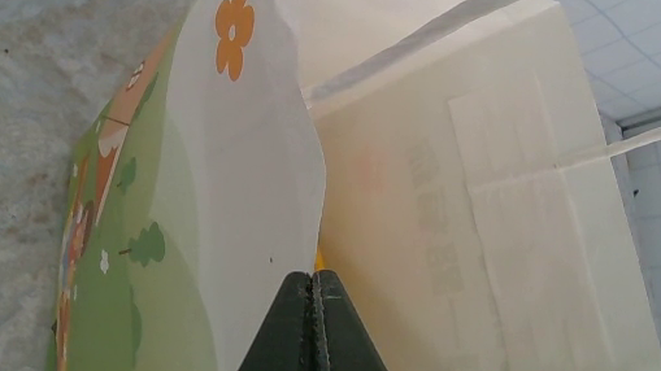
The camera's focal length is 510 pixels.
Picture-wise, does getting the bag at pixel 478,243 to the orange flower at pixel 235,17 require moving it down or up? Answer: up
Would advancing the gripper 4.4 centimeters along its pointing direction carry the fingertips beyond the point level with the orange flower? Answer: no
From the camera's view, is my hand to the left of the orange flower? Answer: no
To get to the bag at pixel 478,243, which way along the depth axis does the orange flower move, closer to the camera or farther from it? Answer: farther
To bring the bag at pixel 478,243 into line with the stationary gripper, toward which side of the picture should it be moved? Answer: left
